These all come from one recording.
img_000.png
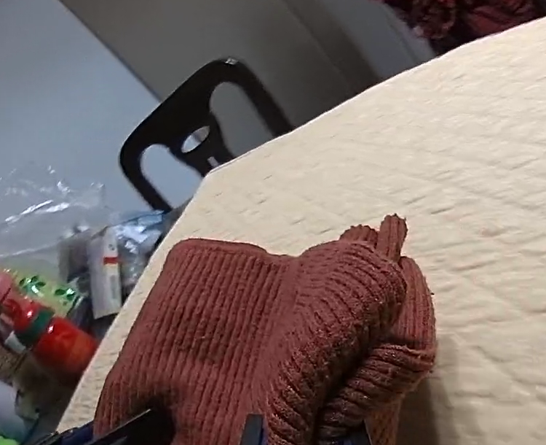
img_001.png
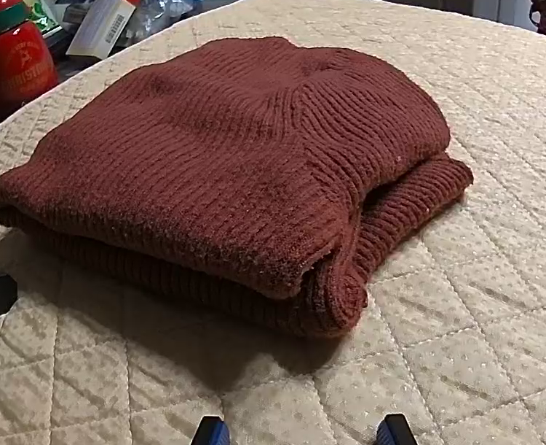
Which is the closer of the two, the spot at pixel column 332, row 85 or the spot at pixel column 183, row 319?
the spot at pixel column 183, row 319

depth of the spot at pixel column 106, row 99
22.6 cm

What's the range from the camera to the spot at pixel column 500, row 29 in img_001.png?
45.2 cm

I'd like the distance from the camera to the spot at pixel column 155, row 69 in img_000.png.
131.5 cm

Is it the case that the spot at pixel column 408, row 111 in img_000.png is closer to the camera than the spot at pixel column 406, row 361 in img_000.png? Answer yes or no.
no

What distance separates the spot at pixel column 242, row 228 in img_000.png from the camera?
50.8 cm

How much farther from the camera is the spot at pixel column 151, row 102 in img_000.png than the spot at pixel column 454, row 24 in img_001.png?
91.4 cm

